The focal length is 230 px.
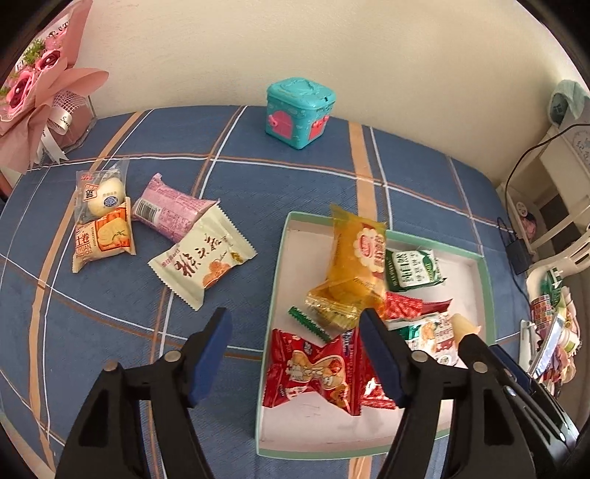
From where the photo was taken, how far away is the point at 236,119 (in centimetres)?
31.9

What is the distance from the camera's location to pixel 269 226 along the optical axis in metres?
0.243

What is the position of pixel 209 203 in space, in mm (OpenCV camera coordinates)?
(-86, -50, 216)

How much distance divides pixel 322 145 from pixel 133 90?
432 millimetres

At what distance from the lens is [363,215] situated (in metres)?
0.267

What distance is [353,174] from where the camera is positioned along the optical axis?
0.293 metres

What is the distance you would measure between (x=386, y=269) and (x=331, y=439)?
18.9cm

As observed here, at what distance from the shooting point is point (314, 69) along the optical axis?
301 millimetres

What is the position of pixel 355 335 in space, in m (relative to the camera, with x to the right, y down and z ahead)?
(0.050, 0.066, 0.169)

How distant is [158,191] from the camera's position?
20.7cm

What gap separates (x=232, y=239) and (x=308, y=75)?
33.0 cm

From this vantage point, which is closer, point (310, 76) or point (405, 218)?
point (405, 218)

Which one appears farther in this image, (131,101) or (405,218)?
(131,101)

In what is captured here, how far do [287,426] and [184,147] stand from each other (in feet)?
1.207

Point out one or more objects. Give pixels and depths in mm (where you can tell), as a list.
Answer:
- yellow cake pack (359, 257): 168 mm
- pink pack (170, 212): 201 mm
- green-rimmed white tray (280, 257): 201 mm
- green biscuit pack (413, 266): 221 mm
- pink bouquet (33, 92)
- teal toy box (299, 110): 243 mm

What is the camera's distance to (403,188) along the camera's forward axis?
301 mm

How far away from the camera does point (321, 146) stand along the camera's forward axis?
0.315m

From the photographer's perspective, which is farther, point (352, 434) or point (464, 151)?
point (464, 151)
